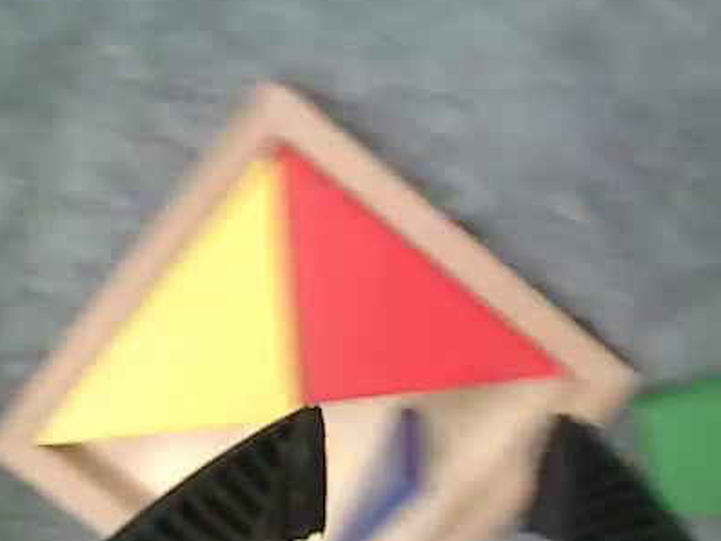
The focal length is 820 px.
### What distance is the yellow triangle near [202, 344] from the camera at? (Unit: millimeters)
208 millimeters

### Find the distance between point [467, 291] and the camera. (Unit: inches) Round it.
8 inches

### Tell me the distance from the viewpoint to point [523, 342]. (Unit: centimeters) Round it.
21 centimeters

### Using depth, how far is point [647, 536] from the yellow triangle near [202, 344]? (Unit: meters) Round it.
0.13 meters

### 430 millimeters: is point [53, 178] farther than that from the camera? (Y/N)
N

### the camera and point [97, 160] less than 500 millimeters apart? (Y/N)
Y

